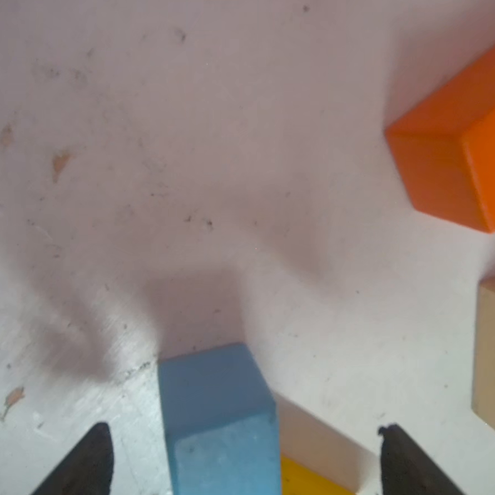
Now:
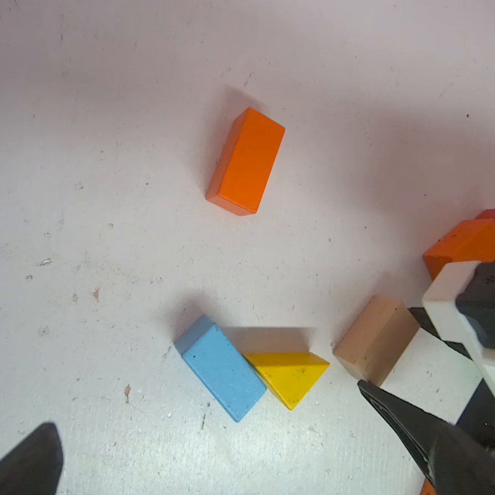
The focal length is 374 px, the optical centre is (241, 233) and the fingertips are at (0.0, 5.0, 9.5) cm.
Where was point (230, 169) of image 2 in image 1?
out of view
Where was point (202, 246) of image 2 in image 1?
[320, 217]
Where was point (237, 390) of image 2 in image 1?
out of view
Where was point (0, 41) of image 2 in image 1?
out of view
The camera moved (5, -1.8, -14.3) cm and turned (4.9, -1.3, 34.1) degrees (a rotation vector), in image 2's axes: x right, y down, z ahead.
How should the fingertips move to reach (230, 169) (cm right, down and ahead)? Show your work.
Match in image 1: out of view, so can't triangulate
Depth ≈ 23.6 cm
Right of the camera ≈ -0.7 cm
Down from the camera ≈ -3.8 cm
Offset = (right, down, depth) - fingertips = (-0.7, -3.8, 23.6) - (0.0, 5.0, 9.5) = (-0.7, -8.8, 14.1) cm
If I closed now, would that point be between the fingertips? no
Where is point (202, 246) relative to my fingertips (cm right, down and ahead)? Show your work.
Match in image 1: (320, 217)
Lens distortion: small
Corrected for the turn = (320, 217) rotated by (-4.9, 1.3, -34.1) degrees = (315, 203)
Shift in x = 315 - 202 = 113 px
Pixels from centre = 315 - 241 = 74 px
Depth = (focal length * move right - pixels from centre * move ahead) / shift = (374 * 5 - 74 * (-14.3)) / 113 = (1870 - (-1058.2)) / 113 = 2928.2 / 113 = 25.9 cm
Right of the camera = (x - centre x) * depth / focal length = (202 - 241) * 25.9 / 374 = -2.7 cm
Down from the camera = (y - centre y) * depth / focal length = (246 - 233) * 25.9 / 374 = 0.9 cm
Offset = (right, down, depth) - fingertips = (-2.7, 0.9, 25.9) - (0.0, 5.0, 9.5) = (-2.7, -4.1, 16.4) cm
If I closed now, would that point be between the fingertips? no
